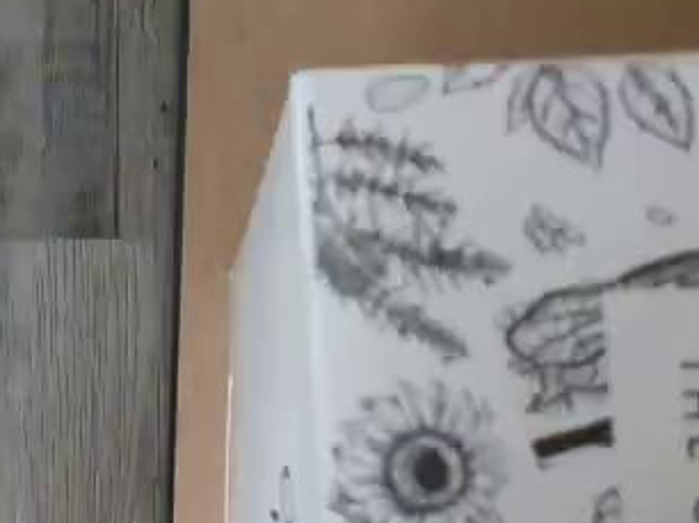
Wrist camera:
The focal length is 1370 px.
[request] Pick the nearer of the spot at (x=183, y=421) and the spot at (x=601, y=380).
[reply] the spot at (x=601, y=380)
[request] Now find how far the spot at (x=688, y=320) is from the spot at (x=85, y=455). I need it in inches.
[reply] around 10.6 in
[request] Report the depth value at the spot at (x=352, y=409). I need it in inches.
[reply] around 4.6 in
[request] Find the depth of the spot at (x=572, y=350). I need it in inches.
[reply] around 4.6 in
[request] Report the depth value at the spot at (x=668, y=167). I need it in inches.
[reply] around 4.7 in
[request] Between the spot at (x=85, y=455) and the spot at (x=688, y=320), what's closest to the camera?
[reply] the spot at (x=688, y=320)
